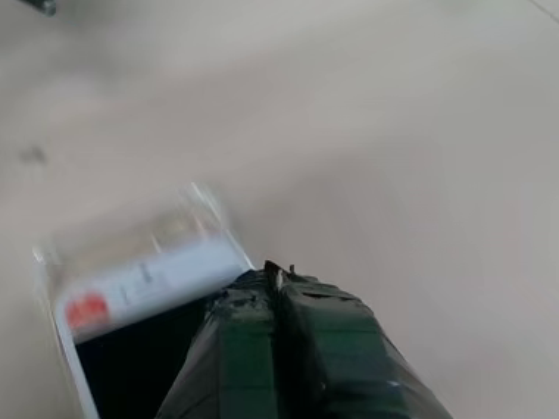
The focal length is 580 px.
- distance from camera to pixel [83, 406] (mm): 140
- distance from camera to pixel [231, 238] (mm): 177
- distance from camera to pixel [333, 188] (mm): 191
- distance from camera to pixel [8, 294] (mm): 161
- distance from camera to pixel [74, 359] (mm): 146
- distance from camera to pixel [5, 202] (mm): 179
